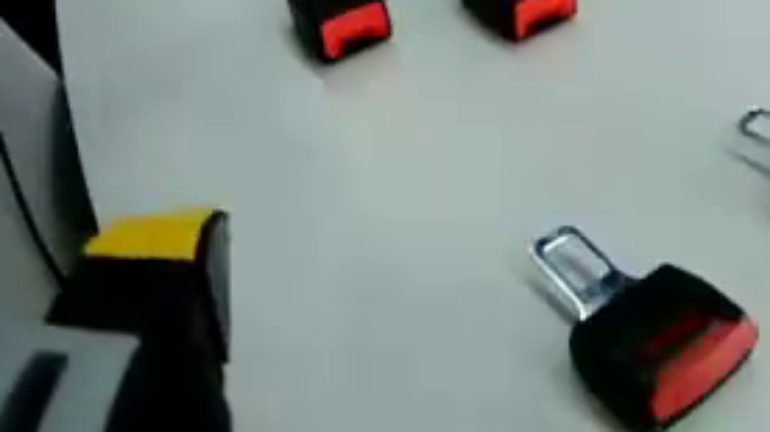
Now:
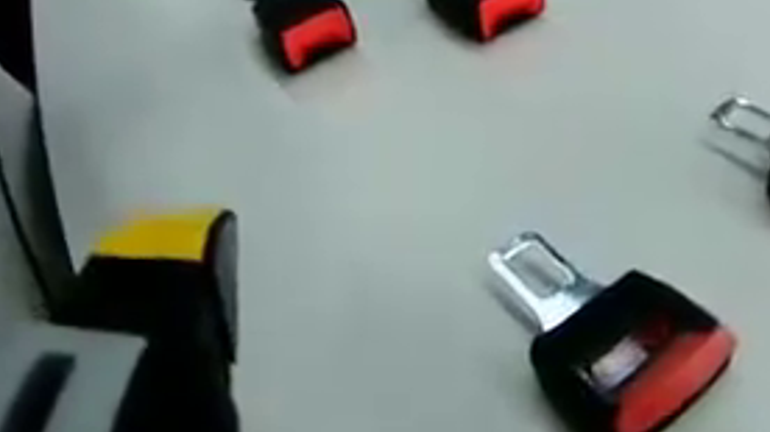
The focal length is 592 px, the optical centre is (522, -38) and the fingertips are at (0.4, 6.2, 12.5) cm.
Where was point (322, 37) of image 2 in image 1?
[359, 30]
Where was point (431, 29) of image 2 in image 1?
[464, 27]
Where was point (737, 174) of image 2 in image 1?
[759, 180]
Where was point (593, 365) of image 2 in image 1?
[629, 351]
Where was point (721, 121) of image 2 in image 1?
[745, 129]
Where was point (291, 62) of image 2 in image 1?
[328, 53]
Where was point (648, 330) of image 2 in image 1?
[680, 319]
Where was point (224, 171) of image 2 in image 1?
[255, 160]
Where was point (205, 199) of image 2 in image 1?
[206, 196]
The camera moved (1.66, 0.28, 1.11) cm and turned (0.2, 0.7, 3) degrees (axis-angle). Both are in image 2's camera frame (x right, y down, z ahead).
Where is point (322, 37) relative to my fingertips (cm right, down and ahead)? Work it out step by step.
Match in image 1: (359, 30)
Lens distortion: too large to triangulate
Estimated depth ≈ 32.4 cm
Right of the camera ≈ -11.5 cm
Down from the camera ≈ 4.3 cm
From the fingertips = (right, down, depth) − fingertips = (-11.5, 4.3, 32.4) − (0.4, 6.2, 12.5) = (-11.9, -1.9, 19.9) cm
If I closed now, would that point be between the fingertips? no
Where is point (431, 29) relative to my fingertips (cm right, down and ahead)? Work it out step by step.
Match in image 1: (464, 27)
Lens distortion: small
Without the rotation = (464, 27) rotated by (-0.2, -0.7, -3) degrees = (460, 32)
Shift in x = 460 − 431 = 29 px
Pixels from centre = 460 − 522 = -62 px
Depth = (focal length × move right − pixels from centre × move ahead) / shift = (592 × 1.66 − (-62) × 1.11) / 29 = (982.72 − (-68.82)) / 29 = 1051.54 / 29 = 36.3 cm
Right of the camera ≈ -5.7 cm
Down from the camera ≈ 4.2 cm
From the fingertips = (right, down, depth) − fingertips = (-5.7, 4.2, 36.3) − (0.4, 6.2, 12.5) = (-6.1, -2.0, 23.8) cm
If I closed now, would that point be between the fingertips? no
